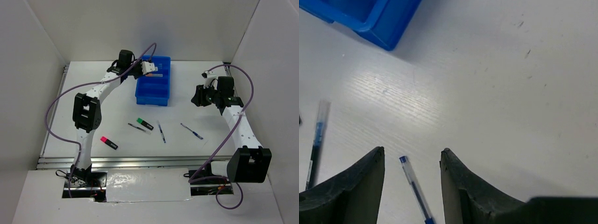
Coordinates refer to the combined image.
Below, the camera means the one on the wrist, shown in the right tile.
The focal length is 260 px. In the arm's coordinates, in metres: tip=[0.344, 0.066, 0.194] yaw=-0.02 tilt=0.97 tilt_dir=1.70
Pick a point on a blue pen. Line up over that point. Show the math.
Blue pen: at (424, 209)
Spot straight below the gripper: (448, 147)
Gap right in the picture ~ -0.031 m
Gap up in the picture ~ -0.080 m
Picture right, in the arm's axes = (cos(yaw), sin(yaw)) = (cos(-0.02), sin(-0.02)) = (1.000, -0.020)
Picture up, in the arm's axes = (-sin(yaw), cos(yaw)) = (0.020, 1.000)
Move = gap right * picture right + gap up * picture up = -0.031 * (1.000, -0.020) + (-0.080) * (0.020, 1.000) = (-0.033, -0.079) m
New position = tip + move = (0.344, 0.066) + (-0.033, -0.079) = (0.311, -0.013) m
Distance to move = sqrt((-0.033)**2 + (-0.079)**2) = 0.086 m
Lined up already (within 0.02 m)? 0.086 >= 0.02, so no
